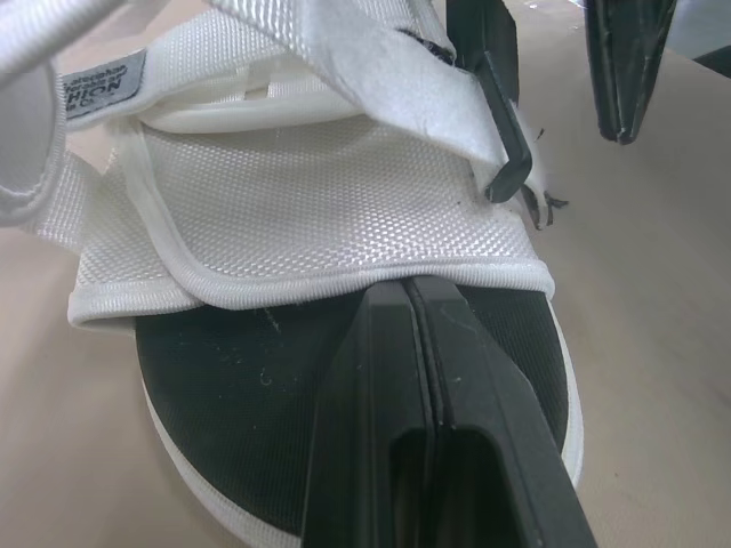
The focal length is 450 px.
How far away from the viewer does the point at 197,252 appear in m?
0.105

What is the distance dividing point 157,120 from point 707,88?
0.618 feet

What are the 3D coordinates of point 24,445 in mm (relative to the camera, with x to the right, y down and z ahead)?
(-83, 41, 107)

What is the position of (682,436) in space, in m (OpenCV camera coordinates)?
(0.068, 0.035, 0.097)

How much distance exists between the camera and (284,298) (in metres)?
0.096

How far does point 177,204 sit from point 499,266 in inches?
3.15

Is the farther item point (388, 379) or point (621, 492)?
point (621, 492)

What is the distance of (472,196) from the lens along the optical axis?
105 millimetres

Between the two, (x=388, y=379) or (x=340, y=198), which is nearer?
(x=388, y=379)

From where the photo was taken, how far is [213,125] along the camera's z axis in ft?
0.401

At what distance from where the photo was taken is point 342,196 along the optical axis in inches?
4.23

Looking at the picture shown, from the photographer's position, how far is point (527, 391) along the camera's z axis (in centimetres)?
6.3

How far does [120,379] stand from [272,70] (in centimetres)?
8.9

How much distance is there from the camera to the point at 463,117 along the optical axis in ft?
0.311

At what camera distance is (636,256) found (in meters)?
0.126

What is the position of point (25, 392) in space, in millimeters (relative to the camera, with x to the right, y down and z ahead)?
(-88, 30, 115)

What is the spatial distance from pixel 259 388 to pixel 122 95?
8.6cm

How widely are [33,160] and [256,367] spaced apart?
5.7cm

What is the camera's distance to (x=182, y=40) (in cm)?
12.5

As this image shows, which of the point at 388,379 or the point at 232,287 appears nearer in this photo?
the point at 388,379
